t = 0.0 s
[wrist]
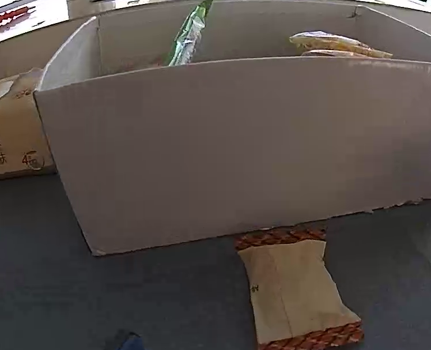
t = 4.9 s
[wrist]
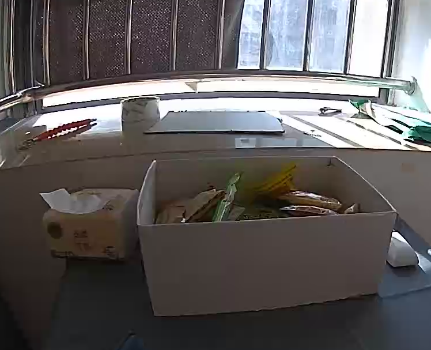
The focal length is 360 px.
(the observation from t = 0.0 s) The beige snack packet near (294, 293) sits 18.0 centimetres from the camera.
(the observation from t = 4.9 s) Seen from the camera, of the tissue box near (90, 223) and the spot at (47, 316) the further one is the spot at (47, 316).
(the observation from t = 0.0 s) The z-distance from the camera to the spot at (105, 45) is 33.8 centimetres.
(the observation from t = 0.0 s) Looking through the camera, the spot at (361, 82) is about 17.7 centimetres away.
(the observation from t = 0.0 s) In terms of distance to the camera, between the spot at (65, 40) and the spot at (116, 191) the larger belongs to the spot at (65, 40).
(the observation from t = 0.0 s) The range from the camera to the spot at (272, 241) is 21.0 centimetres.
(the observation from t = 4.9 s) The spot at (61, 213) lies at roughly 47.3 centimetres from the camera.
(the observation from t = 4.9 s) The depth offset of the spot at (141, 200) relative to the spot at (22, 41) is -51.1 centimetres.
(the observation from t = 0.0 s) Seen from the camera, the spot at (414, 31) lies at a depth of 26.9 centimetres.
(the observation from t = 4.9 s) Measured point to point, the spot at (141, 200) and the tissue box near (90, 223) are 11.4 centimetres apart.
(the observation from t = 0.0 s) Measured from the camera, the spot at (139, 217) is 21.5 centimetres away.
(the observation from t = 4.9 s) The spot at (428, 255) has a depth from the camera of 47.4 centimetres.
